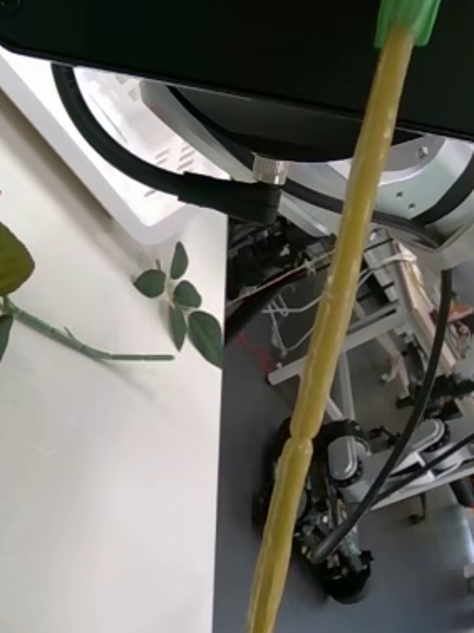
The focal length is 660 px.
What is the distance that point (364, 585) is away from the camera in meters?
2.378

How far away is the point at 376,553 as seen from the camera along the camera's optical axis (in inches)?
122.20

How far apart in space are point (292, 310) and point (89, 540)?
3.117 m

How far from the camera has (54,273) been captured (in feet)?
1.748

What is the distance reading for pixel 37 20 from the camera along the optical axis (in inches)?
3.30

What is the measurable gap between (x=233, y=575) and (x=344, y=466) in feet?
2.139

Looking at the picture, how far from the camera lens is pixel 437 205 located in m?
0.311

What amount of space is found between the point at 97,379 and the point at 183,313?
0.659 feet

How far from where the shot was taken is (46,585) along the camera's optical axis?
372 mm

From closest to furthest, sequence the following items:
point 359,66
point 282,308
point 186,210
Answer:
point 359,66
point 186,210
point 282,308

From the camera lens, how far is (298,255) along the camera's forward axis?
1.007 m

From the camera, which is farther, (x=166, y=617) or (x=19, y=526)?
(x=166, y=617)

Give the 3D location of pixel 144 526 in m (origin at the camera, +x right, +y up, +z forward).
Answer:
(-0.069, -0.157, 0.479)

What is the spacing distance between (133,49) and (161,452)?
1.595 ft

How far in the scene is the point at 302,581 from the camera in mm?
2310

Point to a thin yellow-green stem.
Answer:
(315, 389)

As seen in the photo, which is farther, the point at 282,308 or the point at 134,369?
the point at 282,308

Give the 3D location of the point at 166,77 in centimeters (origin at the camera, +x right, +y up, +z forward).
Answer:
(-0.9, 3.1, 8.8)
